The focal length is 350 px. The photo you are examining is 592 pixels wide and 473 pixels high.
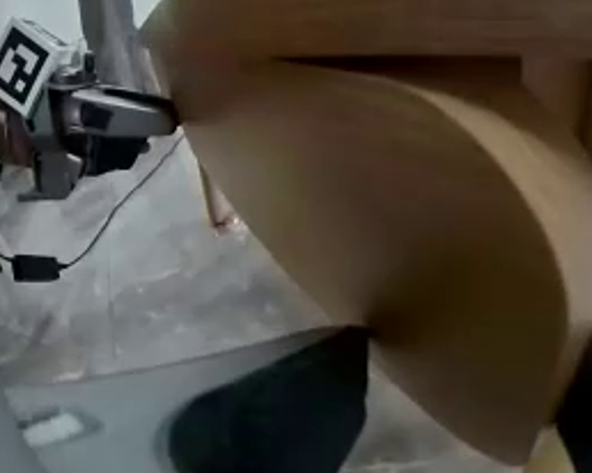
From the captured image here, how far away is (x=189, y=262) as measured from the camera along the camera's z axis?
32.54 inches

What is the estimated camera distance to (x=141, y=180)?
132.8 cm

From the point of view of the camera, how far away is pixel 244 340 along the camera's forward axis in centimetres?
60.8

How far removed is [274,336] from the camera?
23.51 inches

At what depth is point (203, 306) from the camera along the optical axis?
701 mm

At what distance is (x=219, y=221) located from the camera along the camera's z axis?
0.924 meters

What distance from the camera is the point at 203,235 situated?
0.905m

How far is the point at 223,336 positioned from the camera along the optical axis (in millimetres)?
629
